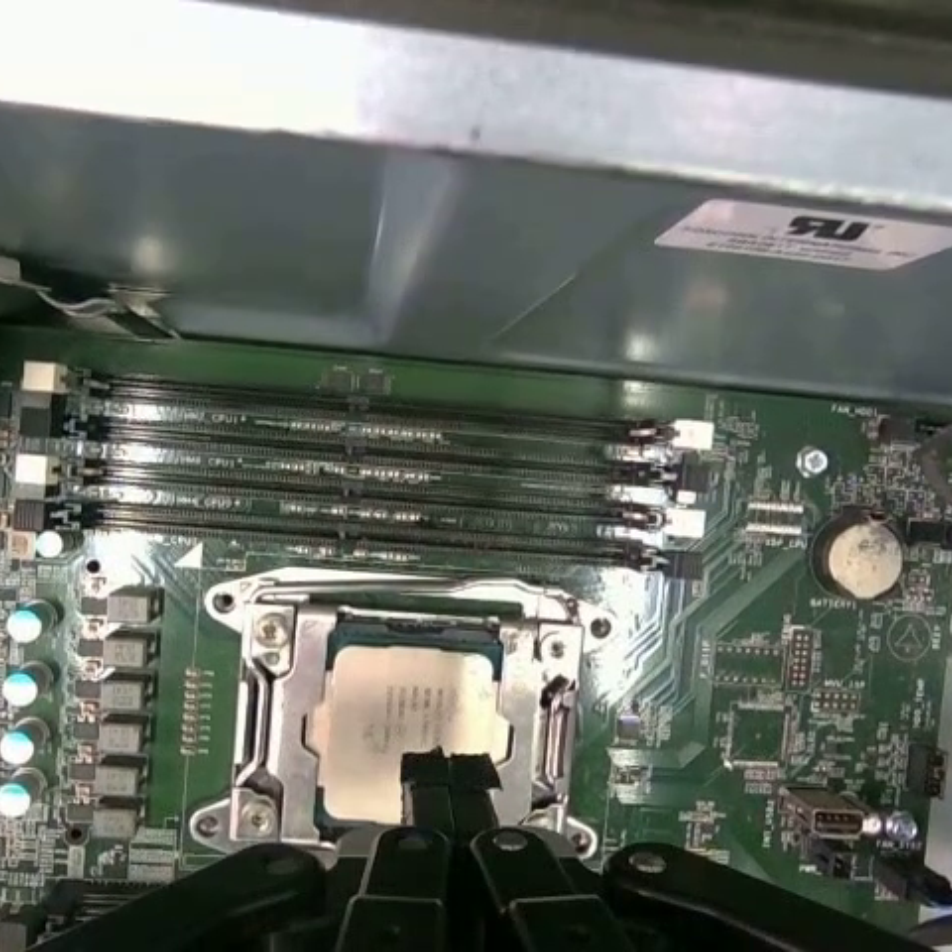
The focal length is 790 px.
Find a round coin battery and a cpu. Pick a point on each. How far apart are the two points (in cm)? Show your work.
Round coin battery: at (859, 556), depth ≈ 20.0 cm
Cpu: at (417, 718), depth ≈ 19.1 cm
Offset across the image ≈ 12.0 cm
Depth offset = 20.0 - 19.1 = 0.9 cm
Distance = √(offset across the image² + depth offset²) = √(12.0² + 0.9²) = 12.0 cm
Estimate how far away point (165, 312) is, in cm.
18.4
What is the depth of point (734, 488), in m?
0.203
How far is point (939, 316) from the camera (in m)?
0.117
